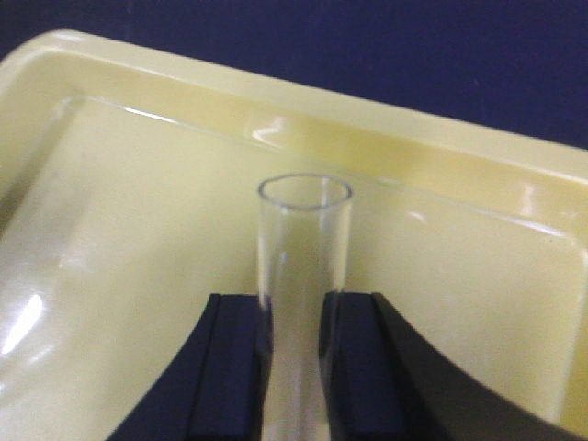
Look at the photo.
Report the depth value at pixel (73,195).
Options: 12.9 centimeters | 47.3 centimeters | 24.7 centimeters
24.7 centimeters
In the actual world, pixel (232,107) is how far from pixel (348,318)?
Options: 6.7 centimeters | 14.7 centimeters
14.7 centimeters
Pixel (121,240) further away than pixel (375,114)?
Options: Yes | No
Yes
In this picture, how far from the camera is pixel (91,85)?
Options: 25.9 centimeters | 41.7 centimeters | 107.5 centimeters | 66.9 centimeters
25.9 centimeters
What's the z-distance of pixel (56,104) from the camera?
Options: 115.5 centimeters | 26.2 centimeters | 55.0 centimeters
26.2 centimeters
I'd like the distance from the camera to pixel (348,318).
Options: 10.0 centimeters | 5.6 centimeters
10.0 centimeters
